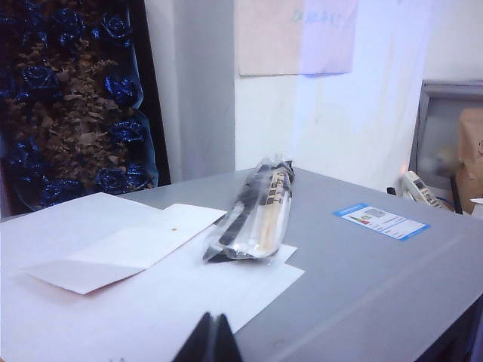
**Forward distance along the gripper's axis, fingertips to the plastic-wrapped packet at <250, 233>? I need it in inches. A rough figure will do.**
Looking down the gripper's axis, the fingertips are behind the plastic-wrapped packet at <250, 233> by 5 in.

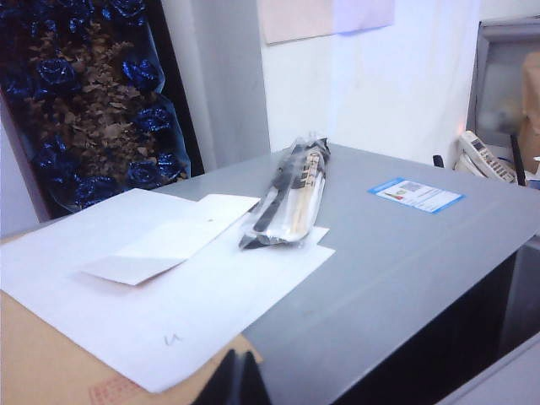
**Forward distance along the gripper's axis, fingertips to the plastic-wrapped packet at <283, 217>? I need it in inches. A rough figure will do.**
Looking down the gripper's axis, the fingertips are behind the plastic-wrapped packet at <283, 217> by 7 in.

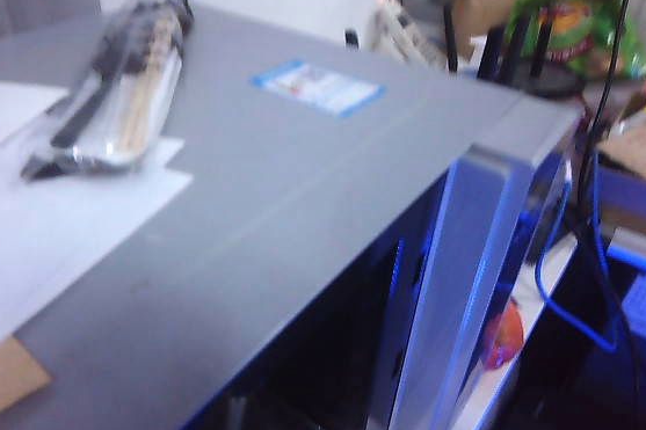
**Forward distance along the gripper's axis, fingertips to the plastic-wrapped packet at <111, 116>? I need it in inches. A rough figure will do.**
Looking down the gripper's axis, the fingertips are behind the plastic-wrapped packet at <111, 116> by 6 in.

